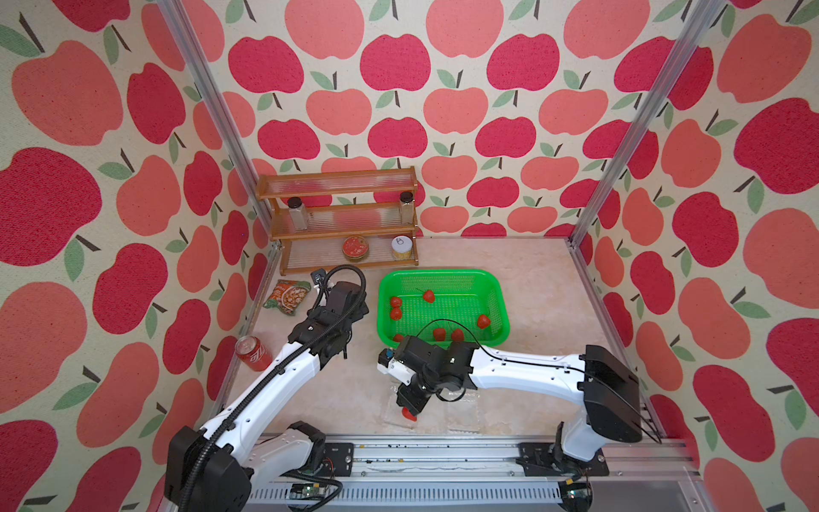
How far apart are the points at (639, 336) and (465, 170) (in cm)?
73.9
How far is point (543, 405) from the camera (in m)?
0.850
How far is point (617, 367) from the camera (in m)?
0.467
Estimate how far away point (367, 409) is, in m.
0.838
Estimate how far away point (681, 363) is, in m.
0.781
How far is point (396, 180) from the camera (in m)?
1.079
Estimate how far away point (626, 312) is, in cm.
98.2
